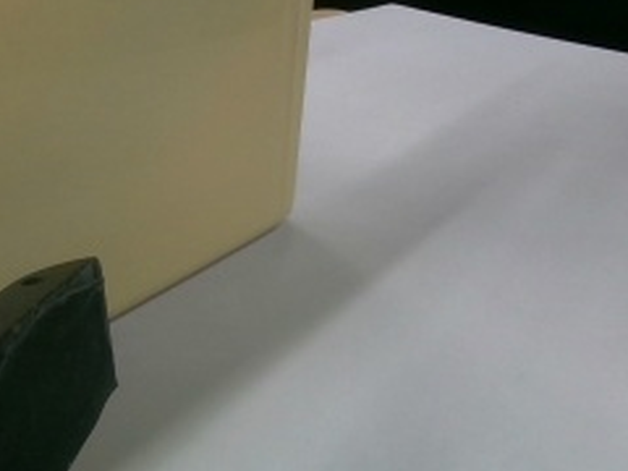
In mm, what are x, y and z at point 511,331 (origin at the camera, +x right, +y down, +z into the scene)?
(76, 37, 216)

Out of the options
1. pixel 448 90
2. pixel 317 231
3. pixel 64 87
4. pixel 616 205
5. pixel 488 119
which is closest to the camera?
pixel 64 87

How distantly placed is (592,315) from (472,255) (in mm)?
56

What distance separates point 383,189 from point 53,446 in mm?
242

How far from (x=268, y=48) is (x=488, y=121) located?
0.227m

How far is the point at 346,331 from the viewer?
211 mm

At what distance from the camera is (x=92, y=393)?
3.33 inches

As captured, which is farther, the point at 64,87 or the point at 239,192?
the point at 239,192

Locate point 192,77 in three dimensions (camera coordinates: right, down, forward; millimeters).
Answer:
(-40, -52, 189)

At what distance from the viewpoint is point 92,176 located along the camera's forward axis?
0.570 ft

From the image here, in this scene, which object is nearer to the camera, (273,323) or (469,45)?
(273,323)

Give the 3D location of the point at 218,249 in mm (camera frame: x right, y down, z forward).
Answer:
(-39, 6, 237)

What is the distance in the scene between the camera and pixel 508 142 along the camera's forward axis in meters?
0.364

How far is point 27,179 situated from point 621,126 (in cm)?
39.4

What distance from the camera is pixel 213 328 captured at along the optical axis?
20.6cm

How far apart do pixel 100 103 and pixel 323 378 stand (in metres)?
0.111

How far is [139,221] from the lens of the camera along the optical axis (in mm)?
196

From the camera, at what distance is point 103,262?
0.190 meters

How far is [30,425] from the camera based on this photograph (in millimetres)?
69

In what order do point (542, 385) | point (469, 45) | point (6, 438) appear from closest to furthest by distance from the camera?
1. point (6, 438)
2. point (542, 385)
3. point (469, 45)

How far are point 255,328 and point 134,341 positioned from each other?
42 millimetres

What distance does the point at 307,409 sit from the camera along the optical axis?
17.9cm

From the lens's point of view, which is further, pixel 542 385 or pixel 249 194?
pixel 249 194
